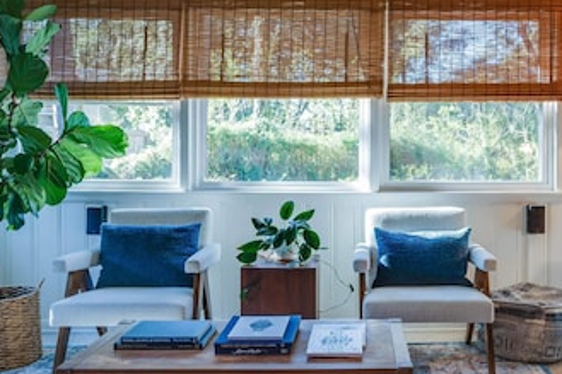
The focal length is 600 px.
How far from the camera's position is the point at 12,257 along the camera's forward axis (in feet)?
13.7

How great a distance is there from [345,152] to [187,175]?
1.04m

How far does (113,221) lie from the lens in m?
3.73

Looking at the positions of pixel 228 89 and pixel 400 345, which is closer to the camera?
pixel 400 345

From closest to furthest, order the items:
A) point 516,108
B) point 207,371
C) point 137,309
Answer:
point 207,371 → point 137,309 → point 516,108

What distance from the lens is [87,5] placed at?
13.1 ft

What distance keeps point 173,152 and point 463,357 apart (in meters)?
2.24

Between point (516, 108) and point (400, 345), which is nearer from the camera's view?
point (400, 345)

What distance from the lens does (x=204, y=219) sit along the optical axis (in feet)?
12.0

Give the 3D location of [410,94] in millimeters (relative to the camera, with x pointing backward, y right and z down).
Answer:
(-3699, 827, -589)

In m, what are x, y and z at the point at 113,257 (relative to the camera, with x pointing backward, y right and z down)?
(-3.43, -0.87, 0.37)

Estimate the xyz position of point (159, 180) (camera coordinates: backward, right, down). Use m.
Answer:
(-4.12, -0.77, -0.05)

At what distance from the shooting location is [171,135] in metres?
4.10

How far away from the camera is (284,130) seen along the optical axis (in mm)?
3983

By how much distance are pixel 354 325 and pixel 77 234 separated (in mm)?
2275

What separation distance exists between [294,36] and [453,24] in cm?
103

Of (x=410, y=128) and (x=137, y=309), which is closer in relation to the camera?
(x=137, y=309)

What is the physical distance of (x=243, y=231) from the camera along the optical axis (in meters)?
3.94

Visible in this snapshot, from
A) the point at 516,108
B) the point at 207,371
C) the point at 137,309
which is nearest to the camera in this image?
the point at 207,371

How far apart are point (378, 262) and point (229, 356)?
129 centimetres

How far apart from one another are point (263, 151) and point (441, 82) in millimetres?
1251

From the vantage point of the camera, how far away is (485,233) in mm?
3706

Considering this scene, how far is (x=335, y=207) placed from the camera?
12.5ft
